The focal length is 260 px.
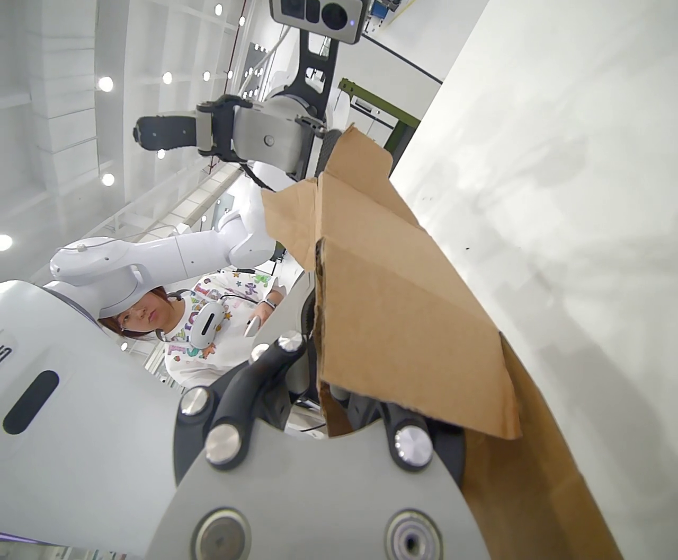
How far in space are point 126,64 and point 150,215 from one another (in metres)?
2.722

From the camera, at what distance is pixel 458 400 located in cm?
7.2

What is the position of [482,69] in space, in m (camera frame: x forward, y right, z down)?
(0.353, 0.220, -0.292)

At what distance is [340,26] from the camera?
16.5 centimetres

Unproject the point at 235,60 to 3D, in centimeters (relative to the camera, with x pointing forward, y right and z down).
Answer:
(546.6, -222.8, -465.2)

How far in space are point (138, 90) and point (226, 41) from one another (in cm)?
251.5

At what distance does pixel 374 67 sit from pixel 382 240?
146.2 cm

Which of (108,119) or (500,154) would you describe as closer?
(500,154)

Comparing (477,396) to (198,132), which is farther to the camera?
(198,132)

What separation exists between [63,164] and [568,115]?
17.637ft

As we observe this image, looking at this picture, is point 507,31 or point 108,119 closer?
point 507,31

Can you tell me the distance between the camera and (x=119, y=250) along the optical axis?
410mm

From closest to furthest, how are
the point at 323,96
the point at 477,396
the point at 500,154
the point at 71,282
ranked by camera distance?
the point at 477,396 < the point at 323,96 < the point at 500,154 < the point at 71,282

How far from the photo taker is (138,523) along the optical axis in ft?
0.894

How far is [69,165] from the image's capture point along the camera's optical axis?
3433 mm

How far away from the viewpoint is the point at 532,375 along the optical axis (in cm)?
17.8

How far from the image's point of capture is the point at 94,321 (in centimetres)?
37.4

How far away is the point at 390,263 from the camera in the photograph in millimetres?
91

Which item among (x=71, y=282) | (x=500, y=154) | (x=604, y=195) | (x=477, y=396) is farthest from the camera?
(x=71, y=282)

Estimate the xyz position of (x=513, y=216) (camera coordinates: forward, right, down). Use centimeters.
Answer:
(24.0, 17.5, -4.9)

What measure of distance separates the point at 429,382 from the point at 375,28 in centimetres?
513.5

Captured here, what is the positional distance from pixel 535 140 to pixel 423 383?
0.947 ft

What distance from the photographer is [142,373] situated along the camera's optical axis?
1.176 ft
